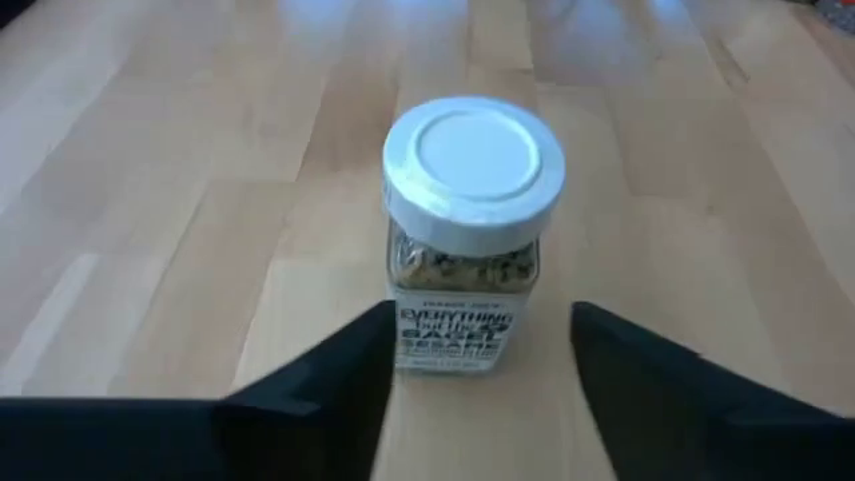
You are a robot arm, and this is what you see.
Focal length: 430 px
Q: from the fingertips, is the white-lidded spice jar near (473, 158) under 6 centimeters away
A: yes
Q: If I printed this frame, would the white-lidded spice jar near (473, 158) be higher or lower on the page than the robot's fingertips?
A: higher
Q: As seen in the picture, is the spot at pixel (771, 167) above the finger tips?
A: yes
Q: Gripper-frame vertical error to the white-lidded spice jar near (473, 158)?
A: up: 3.9 centimeters
